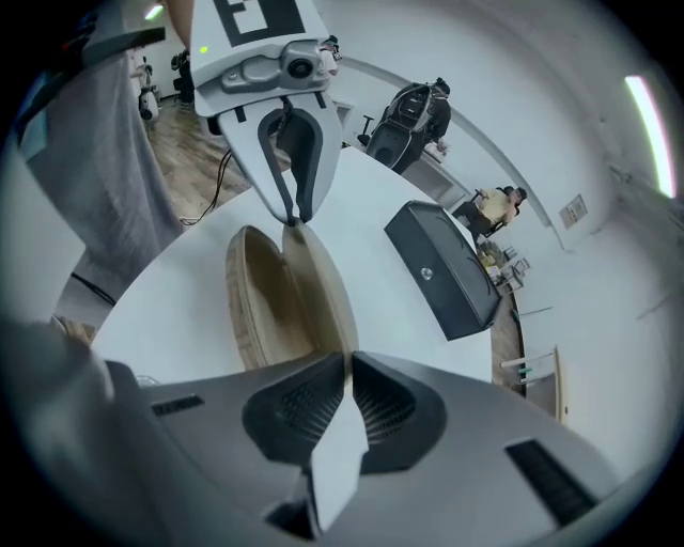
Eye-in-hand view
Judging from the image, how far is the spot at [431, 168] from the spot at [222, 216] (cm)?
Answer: That's roughly 286.9 cm.
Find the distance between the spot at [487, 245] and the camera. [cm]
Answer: I'd say 240.0 cm.
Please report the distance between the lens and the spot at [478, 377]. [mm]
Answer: That's 237 mm.
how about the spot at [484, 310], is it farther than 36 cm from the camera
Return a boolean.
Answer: false
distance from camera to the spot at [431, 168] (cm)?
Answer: Approximately 211.2 cm.
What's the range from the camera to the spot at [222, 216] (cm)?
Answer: It's 19.6 cm away.
